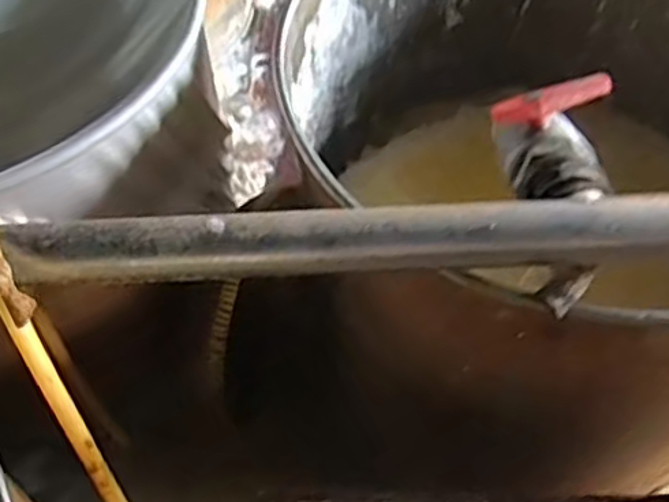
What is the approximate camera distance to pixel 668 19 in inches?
52.68

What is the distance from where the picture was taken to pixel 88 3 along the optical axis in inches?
49.91

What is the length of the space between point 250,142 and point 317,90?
68.3 centimetres

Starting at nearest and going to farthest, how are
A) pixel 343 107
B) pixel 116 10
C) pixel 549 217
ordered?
pixel 549 217 < pixel 116 10 < pixel 343 107

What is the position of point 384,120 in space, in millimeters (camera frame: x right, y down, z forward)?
(97, -256, 1521)

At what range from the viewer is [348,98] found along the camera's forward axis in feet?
4.757

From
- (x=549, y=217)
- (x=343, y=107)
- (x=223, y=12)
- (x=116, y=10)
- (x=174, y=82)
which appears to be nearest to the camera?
(x=549, y=217)

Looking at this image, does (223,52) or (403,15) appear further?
(223,52)

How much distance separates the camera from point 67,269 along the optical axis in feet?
2.485

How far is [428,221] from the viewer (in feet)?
2.447

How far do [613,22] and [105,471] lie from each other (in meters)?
1.139

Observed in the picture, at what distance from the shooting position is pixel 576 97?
33.51 inches

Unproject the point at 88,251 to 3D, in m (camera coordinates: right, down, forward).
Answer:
(-0.238, 0.000, 0.742)

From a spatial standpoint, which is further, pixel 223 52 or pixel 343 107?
pixel 223 52

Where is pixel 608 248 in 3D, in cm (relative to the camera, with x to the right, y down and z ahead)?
(25.8, -0.3, 75.2)

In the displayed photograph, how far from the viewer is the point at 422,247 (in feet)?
2.444

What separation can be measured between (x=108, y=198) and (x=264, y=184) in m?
0.818

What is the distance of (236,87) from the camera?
2.043 meters

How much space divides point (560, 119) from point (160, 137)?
0.526 metres

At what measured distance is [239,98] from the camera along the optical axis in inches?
79.05

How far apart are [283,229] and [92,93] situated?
75.8 cm

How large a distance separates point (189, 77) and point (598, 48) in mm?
817

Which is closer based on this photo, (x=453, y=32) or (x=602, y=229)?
(x=602, y=229)
